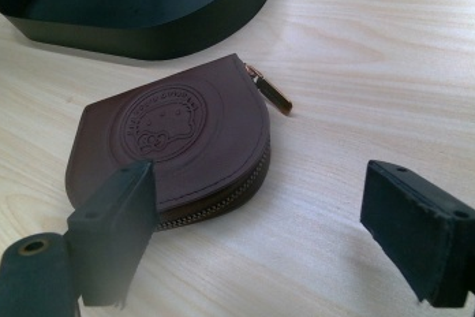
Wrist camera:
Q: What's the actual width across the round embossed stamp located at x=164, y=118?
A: Just about 4.8 cm.
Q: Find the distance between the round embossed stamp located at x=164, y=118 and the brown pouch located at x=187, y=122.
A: Around 1.4 cm.
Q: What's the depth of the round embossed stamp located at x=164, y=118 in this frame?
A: 15.5 cm from the camera.
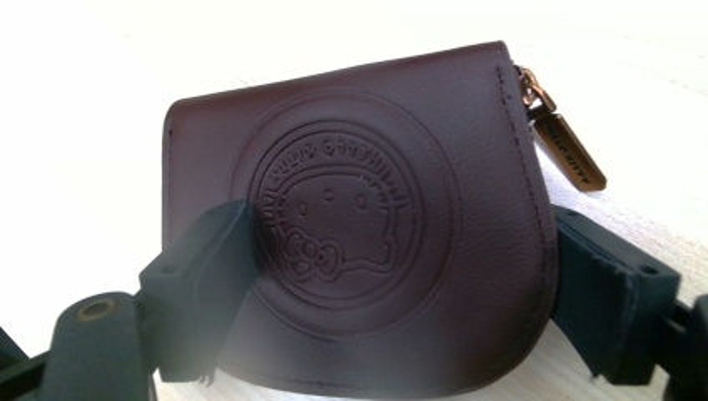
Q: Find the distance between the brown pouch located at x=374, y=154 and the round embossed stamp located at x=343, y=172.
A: Around 0.9 cm.
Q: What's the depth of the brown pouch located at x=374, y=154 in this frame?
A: 9.0 cm from the camera.
